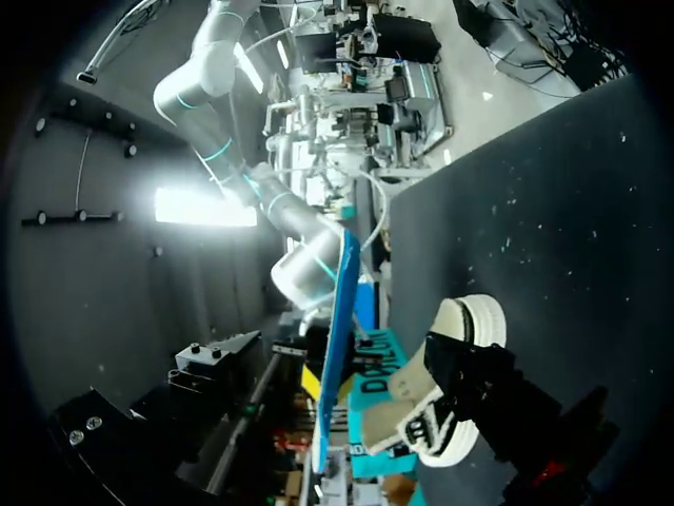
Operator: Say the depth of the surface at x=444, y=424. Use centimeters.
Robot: about 17.3cm
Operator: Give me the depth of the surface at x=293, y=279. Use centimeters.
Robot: about 40.6cm
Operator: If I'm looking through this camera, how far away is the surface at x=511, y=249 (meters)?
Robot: about 0.160m
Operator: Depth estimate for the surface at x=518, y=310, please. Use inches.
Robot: about 5.9in
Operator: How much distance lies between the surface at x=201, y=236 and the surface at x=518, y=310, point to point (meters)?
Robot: about 4.053m
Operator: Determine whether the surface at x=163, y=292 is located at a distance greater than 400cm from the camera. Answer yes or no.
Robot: no
